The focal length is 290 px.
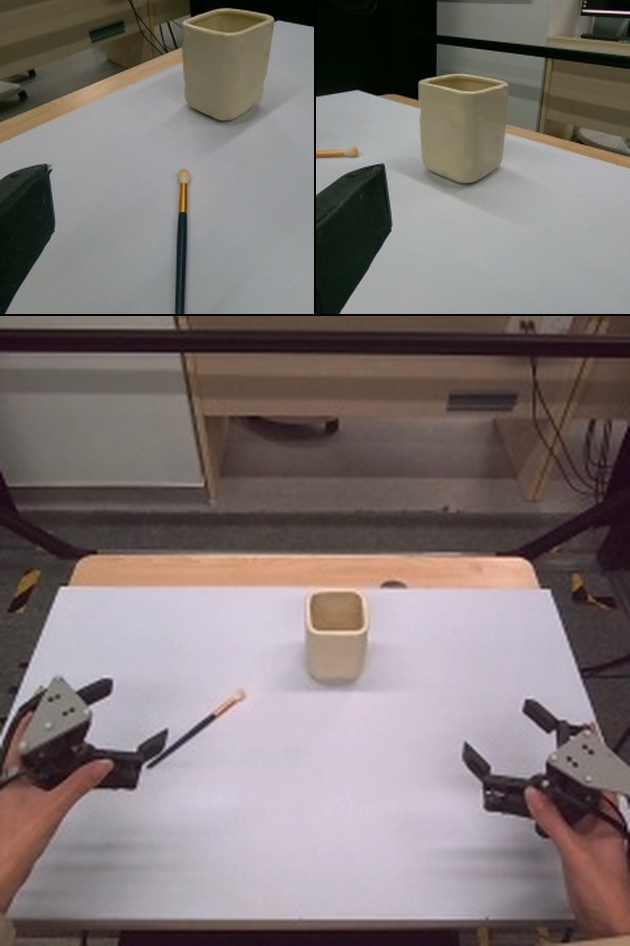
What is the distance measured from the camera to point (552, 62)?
1.451 m

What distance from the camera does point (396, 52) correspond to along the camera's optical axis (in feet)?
5.379

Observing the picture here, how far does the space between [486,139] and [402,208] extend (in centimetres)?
11.1

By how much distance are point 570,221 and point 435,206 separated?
13.4cm

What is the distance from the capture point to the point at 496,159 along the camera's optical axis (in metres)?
0.348

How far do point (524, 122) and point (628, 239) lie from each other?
4.652ft

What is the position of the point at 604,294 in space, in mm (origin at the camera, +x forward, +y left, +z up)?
(196, -93, -98)

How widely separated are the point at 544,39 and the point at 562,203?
1280 mm

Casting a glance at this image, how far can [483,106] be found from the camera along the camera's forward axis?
0.292m

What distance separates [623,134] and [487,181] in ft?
4.107

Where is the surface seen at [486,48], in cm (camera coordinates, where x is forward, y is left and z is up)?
(129.9, -6.2, 49.2)

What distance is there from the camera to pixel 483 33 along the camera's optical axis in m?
1.584

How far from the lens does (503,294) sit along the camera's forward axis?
0.646ft

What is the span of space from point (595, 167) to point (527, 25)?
1240mm

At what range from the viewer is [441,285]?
0.673 feet

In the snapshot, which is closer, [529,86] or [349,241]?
[349,241]

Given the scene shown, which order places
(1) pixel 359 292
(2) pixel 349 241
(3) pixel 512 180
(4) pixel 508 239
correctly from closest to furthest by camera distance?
(2) pixel 349 241
(1) pixel 359 292
(4) pixel 508 239
(3) pixel 512 180

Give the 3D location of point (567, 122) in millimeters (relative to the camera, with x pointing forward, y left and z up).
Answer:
(1517, -510, 186)

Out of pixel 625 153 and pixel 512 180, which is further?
pixel 625 153

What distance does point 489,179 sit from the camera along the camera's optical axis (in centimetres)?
34.4

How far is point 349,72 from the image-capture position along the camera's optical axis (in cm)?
155.6

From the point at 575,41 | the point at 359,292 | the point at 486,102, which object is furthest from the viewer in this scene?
the point at 575,41

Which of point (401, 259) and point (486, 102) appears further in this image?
point (486, 102)
